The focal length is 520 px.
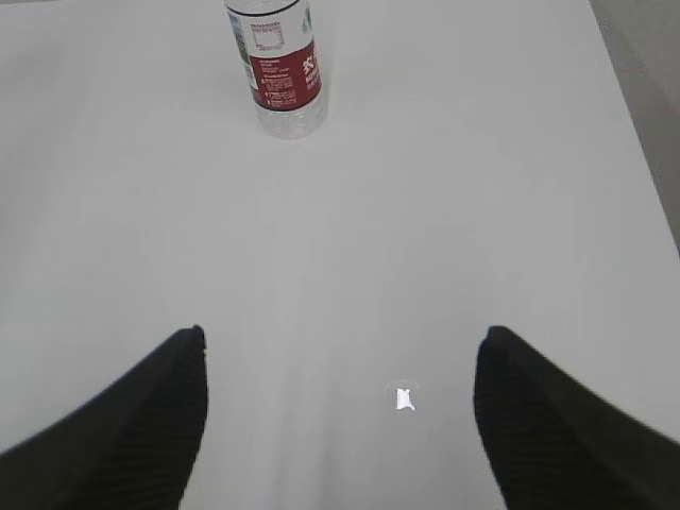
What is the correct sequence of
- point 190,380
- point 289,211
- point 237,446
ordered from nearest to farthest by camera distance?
point 190,380
point 237,446
point 289,211

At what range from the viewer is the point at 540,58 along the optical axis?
0.51 m

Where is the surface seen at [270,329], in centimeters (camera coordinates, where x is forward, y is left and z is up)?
(36.8, 5.1, -6.6)

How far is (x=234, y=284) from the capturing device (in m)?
0.39

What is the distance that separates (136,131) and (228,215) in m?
0.15

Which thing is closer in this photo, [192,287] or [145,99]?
[192,287]

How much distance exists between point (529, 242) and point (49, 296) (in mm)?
365

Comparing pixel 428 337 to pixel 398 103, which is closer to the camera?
pixel 428 337

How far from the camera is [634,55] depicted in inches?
26.26

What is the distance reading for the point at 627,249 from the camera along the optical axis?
0.38m

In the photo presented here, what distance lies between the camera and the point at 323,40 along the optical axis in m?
0.56

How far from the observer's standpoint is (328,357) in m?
0.35

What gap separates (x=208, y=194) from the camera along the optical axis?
17.53 inches

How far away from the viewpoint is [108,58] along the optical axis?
0.57m

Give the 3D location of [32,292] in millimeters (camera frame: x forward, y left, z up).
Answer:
(403, 237, -44)

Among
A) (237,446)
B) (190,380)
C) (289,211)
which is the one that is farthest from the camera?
(289,211)

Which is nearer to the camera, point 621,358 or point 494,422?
point 494,422

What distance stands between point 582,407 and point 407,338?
0.28 meters

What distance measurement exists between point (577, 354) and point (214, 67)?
433 mm

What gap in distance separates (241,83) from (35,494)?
0.51 metres

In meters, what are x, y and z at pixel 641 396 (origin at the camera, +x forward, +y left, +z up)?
(0.323, -0.183, -0.099)

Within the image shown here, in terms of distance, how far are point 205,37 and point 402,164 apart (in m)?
0.28

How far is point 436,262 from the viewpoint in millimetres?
389
